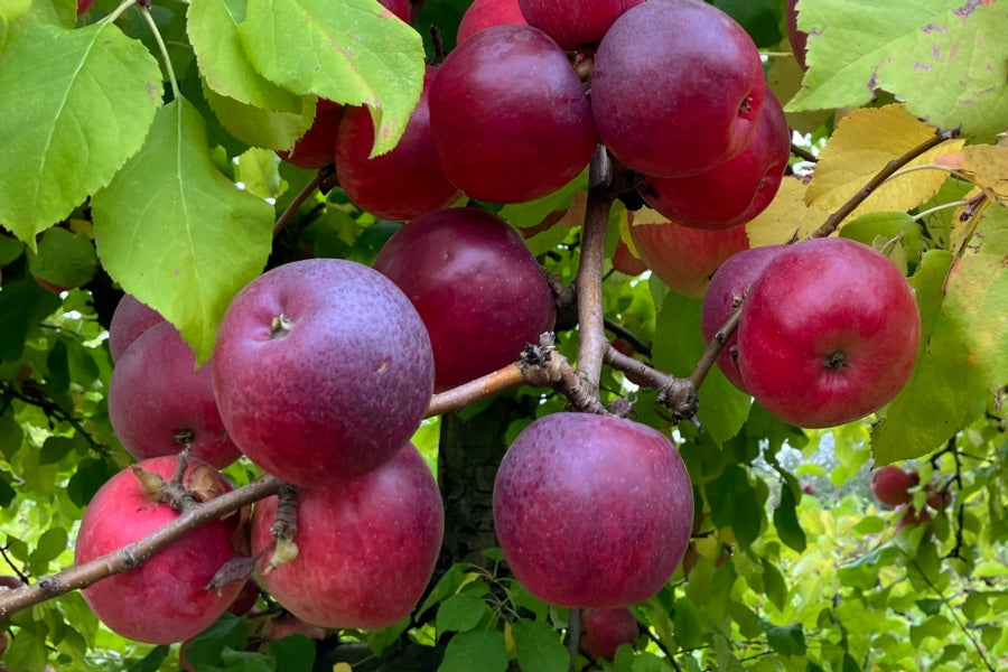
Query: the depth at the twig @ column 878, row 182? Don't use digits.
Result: Fifty-seven centimetres.
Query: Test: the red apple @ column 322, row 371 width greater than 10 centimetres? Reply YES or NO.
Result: NO.
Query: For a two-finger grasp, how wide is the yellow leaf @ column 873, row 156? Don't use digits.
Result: Four centimetres.
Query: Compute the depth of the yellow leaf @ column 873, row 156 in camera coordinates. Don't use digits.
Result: Fifty-nine centimetres.
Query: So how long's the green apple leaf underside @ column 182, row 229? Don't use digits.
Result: Eight centimetres.
